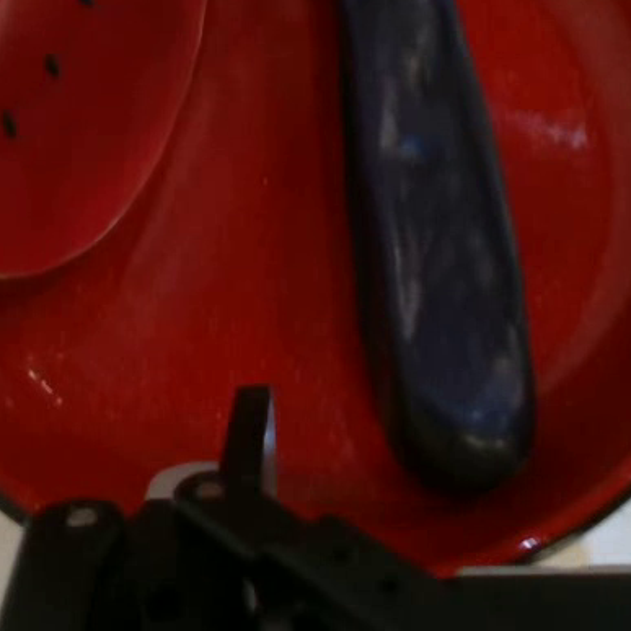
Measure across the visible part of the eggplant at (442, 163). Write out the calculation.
True size ~ 3.8 cm
Opposite edges: (347, 174), (498, 158)
Apparent size = sqrt((498 - 347)**2 + (174 - 158)**2) = 152 px
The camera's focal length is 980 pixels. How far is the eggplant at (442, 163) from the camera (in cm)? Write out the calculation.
Distance from the camera = focal length * true size / apparent size = 980 * 3.8 / 152 = 24.5 cm
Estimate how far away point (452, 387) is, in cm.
22.9
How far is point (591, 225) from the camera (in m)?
0.277
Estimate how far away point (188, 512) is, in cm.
12.3
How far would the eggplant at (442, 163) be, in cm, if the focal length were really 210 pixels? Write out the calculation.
Distance from the camera = focal length * true size / apparent size = 210 * 3.8 / 152 = 5.2 cm
